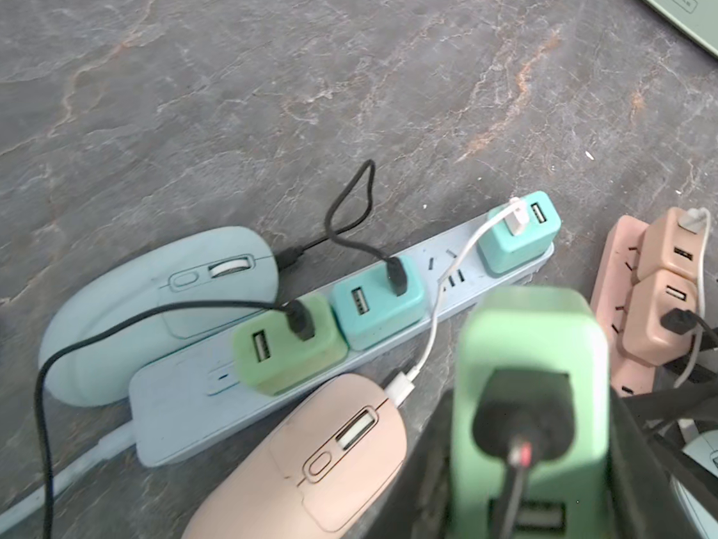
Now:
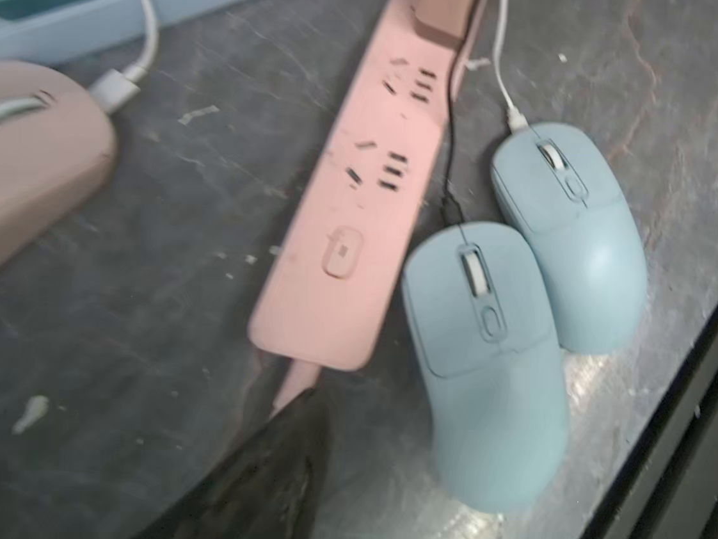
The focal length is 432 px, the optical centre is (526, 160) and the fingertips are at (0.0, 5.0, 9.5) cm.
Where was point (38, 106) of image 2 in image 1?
[371, 423]
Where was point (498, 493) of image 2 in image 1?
out of view
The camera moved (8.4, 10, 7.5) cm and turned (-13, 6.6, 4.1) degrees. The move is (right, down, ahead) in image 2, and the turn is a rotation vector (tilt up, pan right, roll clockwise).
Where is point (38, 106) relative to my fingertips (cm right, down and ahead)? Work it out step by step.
Same point in image 1: (371, 423)
Lens distortion: small
Corrected for the turn = (371, 423) rotated by (13, -6.6, -4.1) degrees = (347, 322)
Shift in x = 347 - 38 = 309 px
Pixels from centre = 347 - 526 = -179 px
Depth = (focal length * move right - pixels from centre * move ahead) / shift = (432 * 8.4 - (-179) * 7.5) / 309 = (3628.8 - (-1342.5)) / 309 = 4971.3 / 309 = 16.1 cm
Right of the camera: about -18.3 cm
Down from the camera: about -1.9 cm
Offset = (right, down, depth) - fingertips = (-18.3, -1.9, 16.1) - (0.0, 5.0, 9.5) = (-18.3, -6.9, 6.6) cm
Between the fingers? no
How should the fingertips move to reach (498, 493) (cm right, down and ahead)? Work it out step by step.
Same point in image 1: out of view, so can't triangulate
Depth: about 16.3 cm
Right of the camera: about -1.1 cm
Down from the camera: about 11.8 cm
Offset = (right, down, depth) - fingertips = (-1.1, 11.8, 16.3) - (0.0, 5.0, 9.5) = (-1.1, 6.8, 6.8) cm
Between the fingers? no
